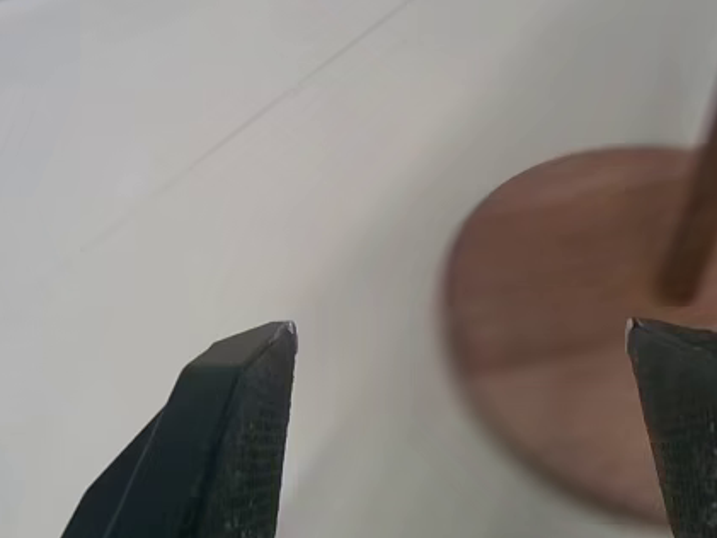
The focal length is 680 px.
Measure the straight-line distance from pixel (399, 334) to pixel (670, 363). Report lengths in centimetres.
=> 14.1 centimetres
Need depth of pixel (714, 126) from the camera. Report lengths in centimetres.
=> 15.6 centimetres
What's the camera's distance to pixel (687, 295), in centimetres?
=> 19.7 centimetres
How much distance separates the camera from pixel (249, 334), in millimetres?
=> 97 millimetres
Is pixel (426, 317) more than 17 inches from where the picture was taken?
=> No
